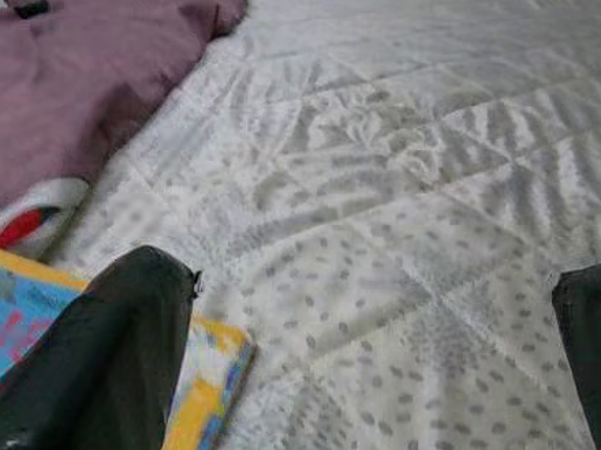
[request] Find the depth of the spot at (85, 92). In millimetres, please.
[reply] Approximately 457 millimetres.
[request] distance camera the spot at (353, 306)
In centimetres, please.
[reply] Approximately 33.2 centimetres.
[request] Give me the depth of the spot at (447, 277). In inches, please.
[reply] Approximately 14.0 inches.
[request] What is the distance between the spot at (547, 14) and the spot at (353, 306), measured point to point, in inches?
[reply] Approximately 29.9 inches.
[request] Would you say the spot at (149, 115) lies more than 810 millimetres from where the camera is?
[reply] No.
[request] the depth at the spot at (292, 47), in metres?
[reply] Approximately 0.672 metres.
